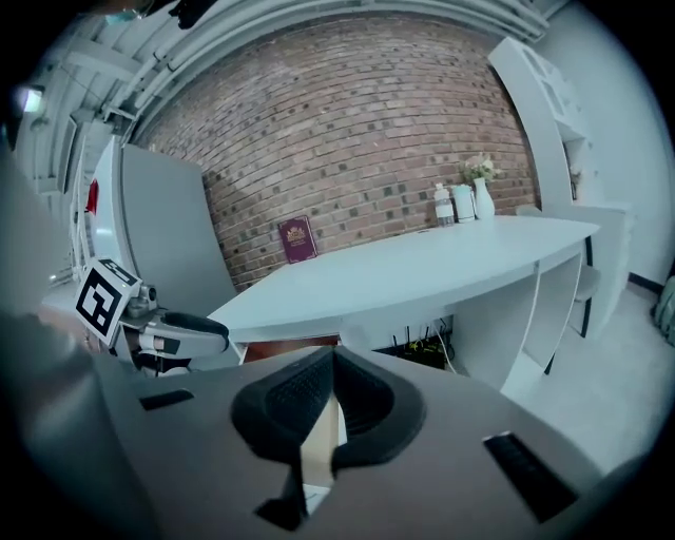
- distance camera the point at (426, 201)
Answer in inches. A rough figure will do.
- 29 in
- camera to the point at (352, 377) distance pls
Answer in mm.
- 76 mm
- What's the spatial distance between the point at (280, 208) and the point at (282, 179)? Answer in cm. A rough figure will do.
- 15 cm
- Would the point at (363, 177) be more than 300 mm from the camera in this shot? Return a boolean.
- true
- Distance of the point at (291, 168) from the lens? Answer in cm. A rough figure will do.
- 74 cm
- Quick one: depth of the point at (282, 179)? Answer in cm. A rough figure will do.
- 76 cm
